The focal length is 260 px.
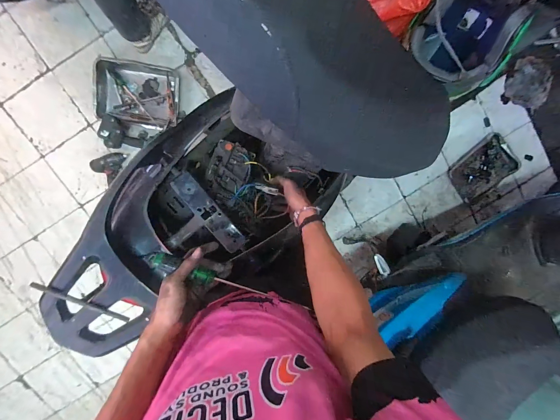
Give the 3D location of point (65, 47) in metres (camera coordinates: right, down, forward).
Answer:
(-1.088, -0.827, 1.305)

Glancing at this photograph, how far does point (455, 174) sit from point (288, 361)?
5.007 ft

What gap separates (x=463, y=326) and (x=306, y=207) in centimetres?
69.0

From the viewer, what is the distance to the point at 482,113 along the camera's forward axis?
141.0 centimetres

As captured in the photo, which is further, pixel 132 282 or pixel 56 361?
pixel 56 361

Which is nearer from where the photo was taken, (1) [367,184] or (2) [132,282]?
(2) [132,282]

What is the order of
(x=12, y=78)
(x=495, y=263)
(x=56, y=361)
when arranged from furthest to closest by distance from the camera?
(x=56, y=361) > (x=12, y=78) > (x=495, y=263)

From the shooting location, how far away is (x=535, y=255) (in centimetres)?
111.3

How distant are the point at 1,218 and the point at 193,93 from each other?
1263 millimetres

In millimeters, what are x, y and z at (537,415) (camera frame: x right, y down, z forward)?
(1062, 844, 1058)

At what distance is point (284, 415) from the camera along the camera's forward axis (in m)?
0.252

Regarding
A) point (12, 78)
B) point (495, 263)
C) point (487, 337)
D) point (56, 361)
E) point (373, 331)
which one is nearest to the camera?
point (373, 331)

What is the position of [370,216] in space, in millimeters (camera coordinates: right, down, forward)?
(516, 38, 1464)

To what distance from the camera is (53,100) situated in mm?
1291

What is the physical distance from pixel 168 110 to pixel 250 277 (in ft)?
3.629

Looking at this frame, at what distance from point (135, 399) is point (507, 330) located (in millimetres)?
975

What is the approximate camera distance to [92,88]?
1248 millimetres

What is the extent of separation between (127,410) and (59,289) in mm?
306

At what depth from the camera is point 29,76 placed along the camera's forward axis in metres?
1.287

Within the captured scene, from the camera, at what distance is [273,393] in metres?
0.293

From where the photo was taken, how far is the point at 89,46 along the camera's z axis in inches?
49.67

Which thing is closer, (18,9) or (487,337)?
(487,337)

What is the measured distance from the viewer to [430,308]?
82.7cm
